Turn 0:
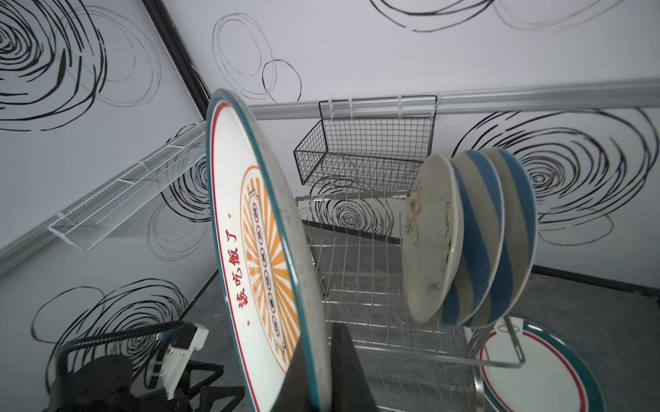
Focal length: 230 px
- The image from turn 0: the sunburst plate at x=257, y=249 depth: 16.7 centimeters
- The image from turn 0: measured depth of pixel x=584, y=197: 48.0 centimeters
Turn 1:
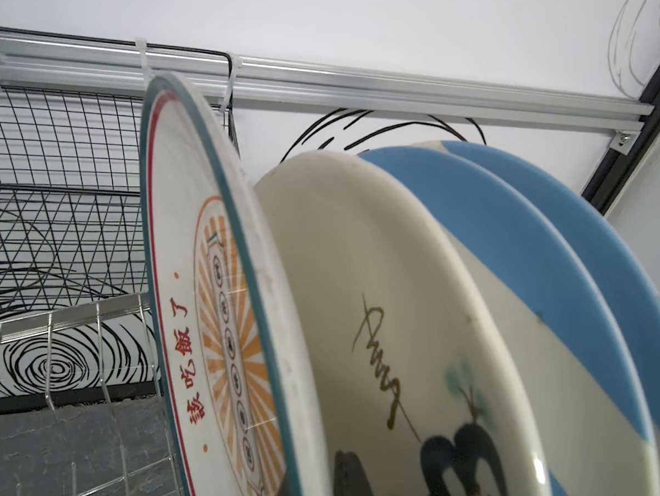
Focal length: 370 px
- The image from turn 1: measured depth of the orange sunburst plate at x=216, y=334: 15.8 centimeters
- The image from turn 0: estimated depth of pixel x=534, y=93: 39.3 centimeters
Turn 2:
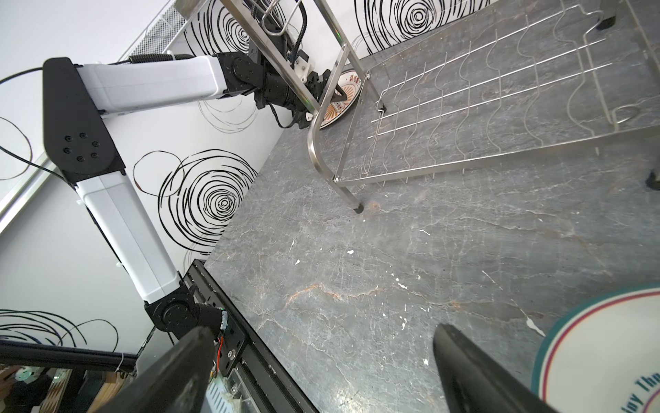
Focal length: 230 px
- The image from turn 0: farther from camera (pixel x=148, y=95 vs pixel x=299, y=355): pixel x=148, y=95
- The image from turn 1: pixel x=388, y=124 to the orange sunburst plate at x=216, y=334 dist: 34.3 centimeters
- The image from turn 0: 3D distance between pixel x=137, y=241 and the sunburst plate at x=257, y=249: 67.1 centimeters
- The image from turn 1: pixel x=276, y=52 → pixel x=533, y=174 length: 30.1 centimeters
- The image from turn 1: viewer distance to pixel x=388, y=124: 43.4 centimeters
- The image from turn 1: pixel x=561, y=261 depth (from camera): 10.0 centimeters
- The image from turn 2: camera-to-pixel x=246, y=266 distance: 53.5 centimeters
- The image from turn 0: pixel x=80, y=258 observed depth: 53.9 centimeters
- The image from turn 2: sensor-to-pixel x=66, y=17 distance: 49.6 centimeters
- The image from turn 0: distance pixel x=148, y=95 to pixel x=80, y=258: 41.7 centimeters
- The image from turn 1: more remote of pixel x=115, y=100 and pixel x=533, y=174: pixel x=115, y=100
